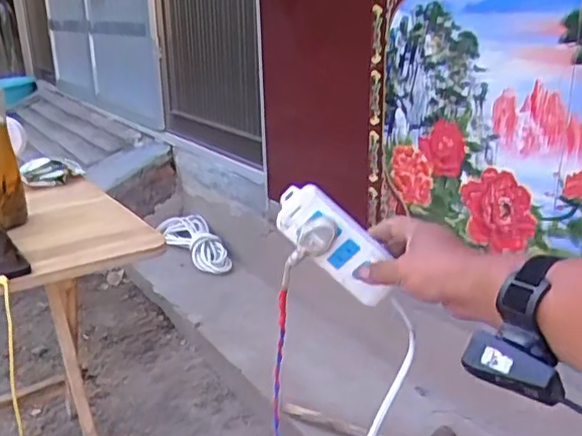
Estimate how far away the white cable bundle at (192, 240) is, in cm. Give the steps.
Opposite edges: (174, 216), (220, 275)
Actual span ≈ 23.1 cm
Span in pixels = √((220 − 174)² + (275 − 216)²) = 75 px
Focal length ≈ 620 px
Depth = focal length × actual span / span in pixels = 620 × 23.1 / 75 = 191.0 cm
